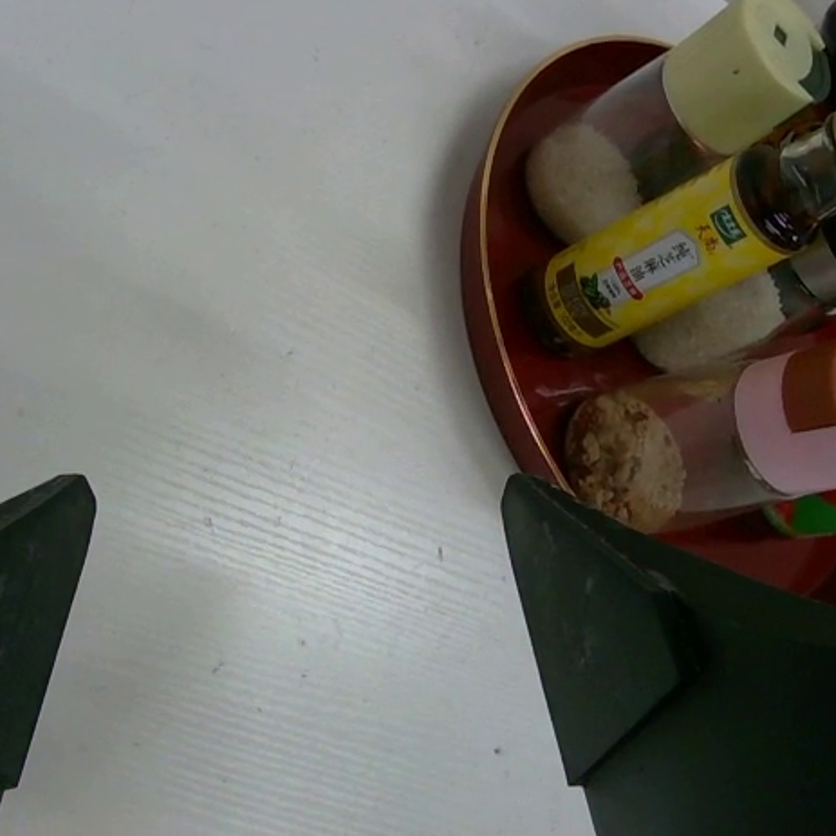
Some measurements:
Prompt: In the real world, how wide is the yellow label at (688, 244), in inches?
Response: 1.5 in

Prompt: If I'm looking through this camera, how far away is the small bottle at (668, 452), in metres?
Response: 0.260 m

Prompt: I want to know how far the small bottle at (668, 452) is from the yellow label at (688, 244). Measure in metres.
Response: 0.076 m

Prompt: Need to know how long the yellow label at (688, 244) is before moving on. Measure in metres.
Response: 0.082 m

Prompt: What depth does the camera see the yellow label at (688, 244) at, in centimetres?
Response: 23.4 cm

